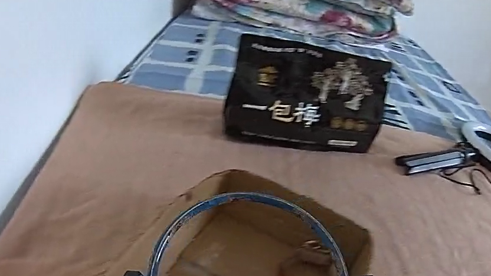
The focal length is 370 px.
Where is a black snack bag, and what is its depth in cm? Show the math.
Position in the image: (293, 94)
Endpoints: (297, 147), (314, 46)
Apparent span = √((314 − 297)² + (147 − 46)²) = 102 px
Real span ≈ 14.8 cm
Depth = focal length × real span ÷ apparent span = 370 × 14.8 ÷ 102 = 53.7 cm
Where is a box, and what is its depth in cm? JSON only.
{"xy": [221, 262], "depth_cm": 34.6}
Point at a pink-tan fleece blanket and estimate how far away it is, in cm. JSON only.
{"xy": [132, 147], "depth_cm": 47.2}
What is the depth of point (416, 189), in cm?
51.0
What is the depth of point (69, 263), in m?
0.315
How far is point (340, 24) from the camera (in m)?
1.089
